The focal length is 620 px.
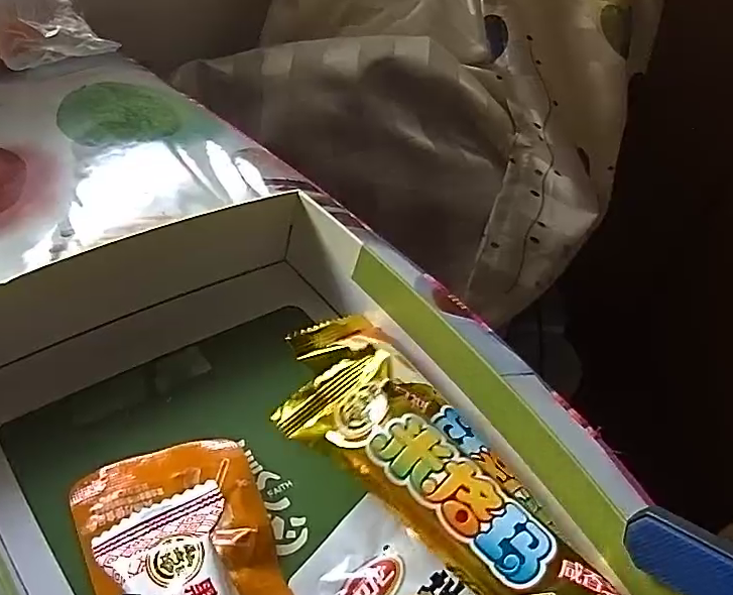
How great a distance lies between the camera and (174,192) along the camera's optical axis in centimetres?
28.1

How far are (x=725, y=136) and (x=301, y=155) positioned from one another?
0.527 meters

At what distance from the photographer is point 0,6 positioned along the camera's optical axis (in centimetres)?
28.9

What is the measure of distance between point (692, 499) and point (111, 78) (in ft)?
3.011

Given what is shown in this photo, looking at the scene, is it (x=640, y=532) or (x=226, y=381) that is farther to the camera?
(x=226, y=381)

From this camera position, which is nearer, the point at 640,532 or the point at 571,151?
the point at 640,532

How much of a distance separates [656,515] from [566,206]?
45.0 centimetres

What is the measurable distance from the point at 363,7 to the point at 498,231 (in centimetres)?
27.4

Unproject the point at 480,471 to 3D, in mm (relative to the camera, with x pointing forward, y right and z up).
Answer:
(167, 33, -47)

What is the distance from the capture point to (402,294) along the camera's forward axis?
0.684ft

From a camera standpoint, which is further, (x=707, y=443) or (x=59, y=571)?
(x=707, y=443)

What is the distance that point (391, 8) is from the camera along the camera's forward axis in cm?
60.4

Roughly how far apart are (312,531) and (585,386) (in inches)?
31.06

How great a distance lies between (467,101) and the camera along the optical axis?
55.2 cm

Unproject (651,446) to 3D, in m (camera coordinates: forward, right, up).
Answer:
(0.864, 0.445, -0.197)

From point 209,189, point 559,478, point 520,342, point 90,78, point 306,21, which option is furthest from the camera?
point 520,342

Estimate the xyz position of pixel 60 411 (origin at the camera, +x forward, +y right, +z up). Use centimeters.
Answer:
(17.4, -9.5, -3.3)

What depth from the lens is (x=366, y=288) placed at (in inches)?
8.67

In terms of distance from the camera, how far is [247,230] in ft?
0.746

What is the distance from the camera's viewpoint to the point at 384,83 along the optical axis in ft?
1.757

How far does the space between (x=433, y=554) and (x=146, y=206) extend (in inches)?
7.77

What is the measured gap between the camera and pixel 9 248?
231 millimetres

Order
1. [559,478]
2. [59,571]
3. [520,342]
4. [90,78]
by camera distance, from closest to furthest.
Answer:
[59,571], [559,478], [90,78], [520,342]
